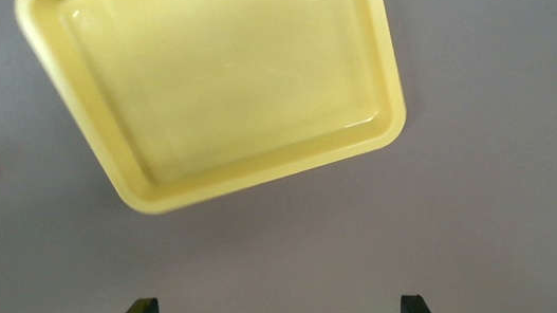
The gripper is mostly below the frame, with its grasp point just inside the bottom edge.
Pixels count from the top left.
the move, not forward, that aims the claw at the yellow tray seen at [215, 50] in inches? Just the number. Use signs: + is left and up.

3.3, 5.4

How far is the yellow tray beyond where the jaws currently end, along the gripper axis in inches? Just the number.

11.0

